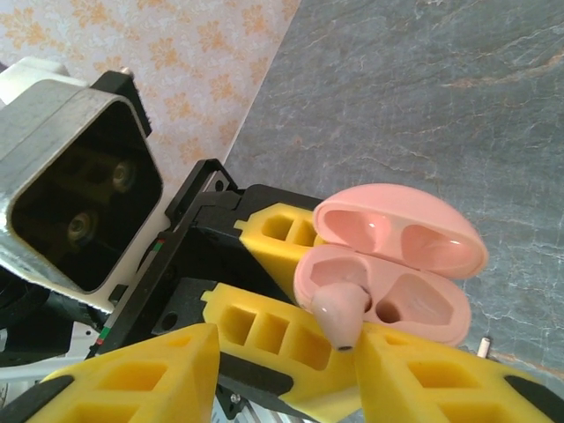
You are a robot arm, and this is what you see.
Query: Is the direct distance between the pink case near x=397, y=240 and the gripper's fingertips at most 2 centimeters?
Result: no
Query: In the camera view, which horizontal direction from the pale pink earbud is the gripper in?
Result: left
